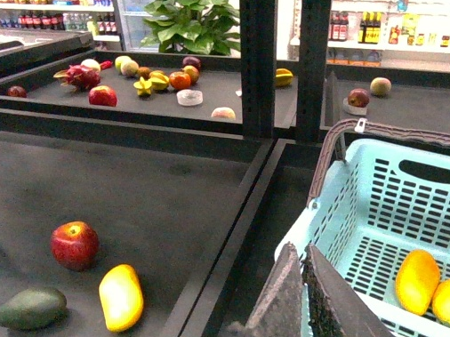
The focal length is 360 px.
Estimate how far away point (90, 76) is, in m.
1.453
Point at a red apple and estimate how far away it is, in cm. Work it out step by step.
Location: (74, 244)
Edges: (66, 268), (82, 221)
Apparent span = √((82 − 66)² + (268 − 221)²) = 50 px
Physical span ≈ 8.2 cm
Distance = focal length × physical span ÷ apparent span = 360 × 8.2 ÷ 50 = 59.0 cm
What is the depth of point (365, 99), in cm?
130.1
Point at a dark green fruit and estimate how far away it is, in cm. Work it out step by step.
Location: (32, 308)
Edges: (24, 290), (36, 330)
Apparent span = √((36 − 24)² + (330 − 290)²) = 42 px
Physical span ≈ 6.2 cm
Distance = focal length × physical span ÷ apparent span = 360 × 6.2 ÷ 42 = 53.1 cm
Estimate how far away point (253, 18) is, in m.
0.795
